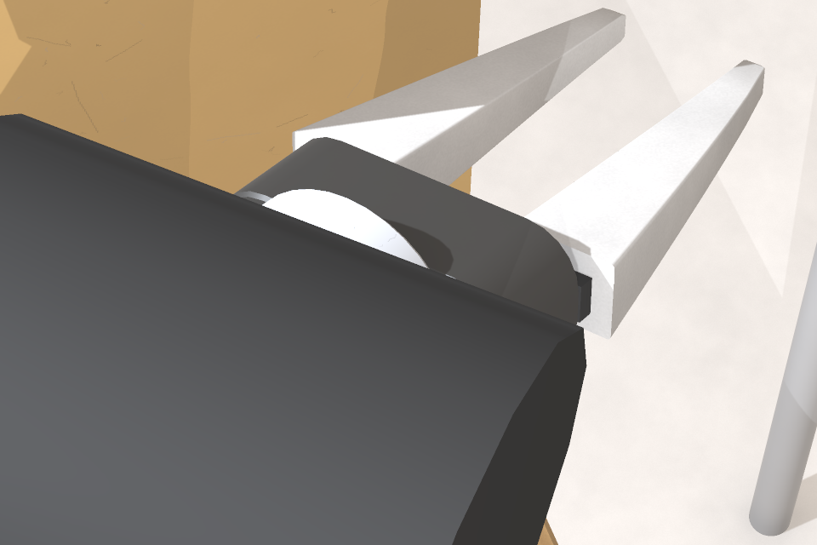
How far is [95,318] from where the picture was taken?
449 millimetres

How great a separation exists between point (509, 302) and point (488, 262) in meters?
0.25

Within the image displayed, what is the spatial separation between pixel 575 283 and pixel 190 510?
312 mm

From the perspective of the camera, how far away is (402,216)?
0.74 meters

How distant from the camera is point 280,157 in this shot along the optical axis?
913 mm

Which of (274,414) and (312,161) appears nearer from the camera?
(274,414)

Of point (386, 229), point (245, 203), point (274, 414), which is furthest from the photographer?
point (386, 229)

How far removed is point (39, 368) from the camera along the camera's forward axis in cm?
44.5

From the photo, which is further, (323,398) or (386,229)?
(386,229)

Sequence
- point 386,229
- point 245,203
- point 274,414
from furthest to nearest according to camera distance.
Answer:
point 386,229
point 245,203
point 274,414

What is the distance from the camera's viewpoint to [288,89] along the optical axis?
88.3 centimetres

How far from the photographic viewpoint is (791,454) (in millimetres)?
1844

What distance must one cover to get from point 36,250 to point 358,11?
1.365 ft

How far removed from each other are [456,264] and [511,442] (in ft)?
0.90

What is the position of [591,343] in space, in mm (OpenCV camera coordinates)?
(127, 49, 2019)

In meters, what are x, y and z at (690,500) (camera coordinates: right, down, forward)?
(0.190, 0.153, 1.957)

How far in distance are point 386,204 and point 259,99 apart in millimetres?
147

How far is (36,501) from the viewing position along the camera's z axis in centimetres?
44.3

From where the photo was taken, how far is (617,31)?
0.85m

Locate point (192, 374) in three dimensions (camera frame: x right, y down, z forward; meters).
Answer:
(-0.033, 0.016, 0.444)

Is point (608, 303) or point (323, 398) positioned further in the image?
point (608, 303)

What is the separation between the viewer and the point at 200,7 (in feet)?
2.73

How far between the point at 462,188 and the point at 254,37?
0.14m
